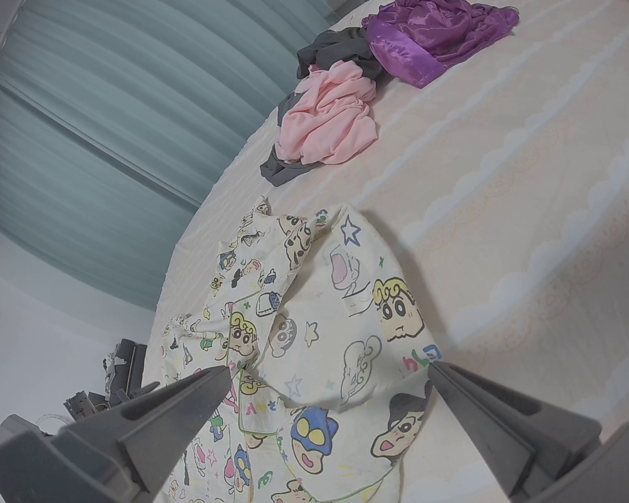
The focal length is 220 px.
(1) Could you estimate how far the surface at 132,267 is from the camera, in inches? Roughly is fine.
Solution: 64 inches
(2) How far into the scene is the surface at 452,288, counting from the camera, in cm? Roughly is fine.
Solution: 11 centimetres
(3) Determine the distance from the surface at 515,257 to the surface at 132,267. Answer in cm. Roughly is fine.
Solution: 236 centimetres
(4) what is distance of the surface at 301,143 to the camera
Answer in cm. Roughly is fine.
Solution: 28 centimetres
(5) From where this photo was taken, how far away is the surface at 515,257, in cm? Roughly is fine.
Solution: 9 centimetres
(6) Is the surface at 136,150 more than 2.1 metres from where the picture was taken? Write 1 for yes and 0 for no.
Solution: 0
